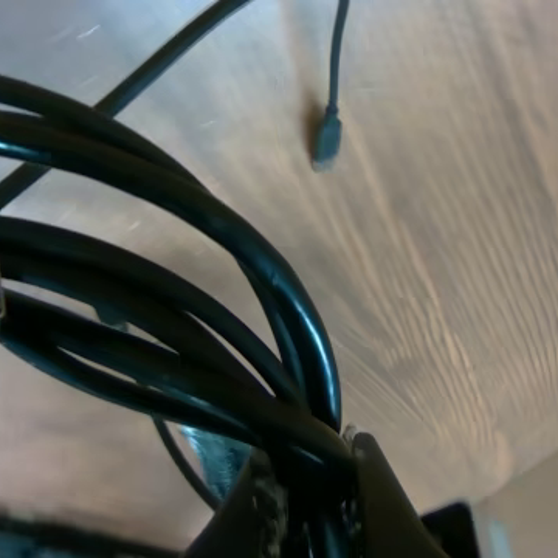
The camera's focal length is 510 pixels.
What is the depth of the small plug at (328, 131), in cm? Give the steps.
Real size ≈ 3.7 cm
Endpoints: (322, 170), (333, 108)
Apparent size = √((333 - 322)² + (170 - 108)²) = 63 px
Distance = focal length × real size / apparent size = 510 × 3.7 / 63 = 30.0 cm
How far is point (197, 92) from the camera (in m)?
0.240
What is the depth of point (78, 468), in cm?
38.1
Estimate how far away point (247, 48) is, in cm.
23.6
